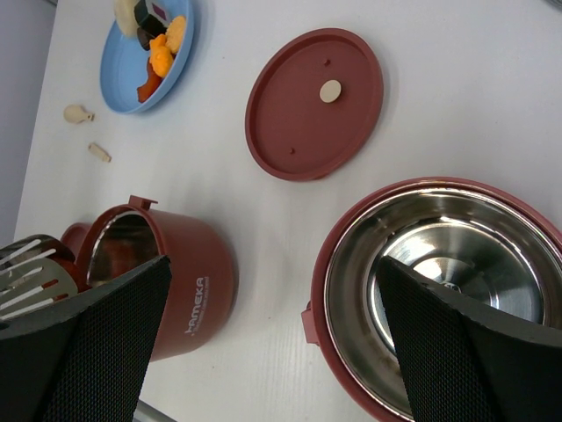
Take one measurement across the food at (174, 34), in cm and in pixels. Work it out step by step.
Real size ≈ 4.7 cm
Edge pixels: (170, 51), (179, 16)
Apparent size = √((179 − 170)² + (51 − 16)²) = 36 px
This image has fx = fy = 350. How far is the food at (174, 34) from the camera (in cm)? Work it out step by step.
Depth = focal length × real size ÷ apparent size = 350 × 4.7 ÷ 36 = 45.7 cm
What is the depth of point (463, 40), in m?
0.26
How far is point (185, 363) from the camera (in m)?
0.37
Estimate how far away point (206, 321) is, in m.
0.31
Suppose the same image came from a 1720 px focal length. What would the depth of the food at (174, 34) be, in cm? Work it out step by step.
Depth = focal length × real size ÷ apparent size = 1720 × 4.7 ÷ 36 = 224.6 cm
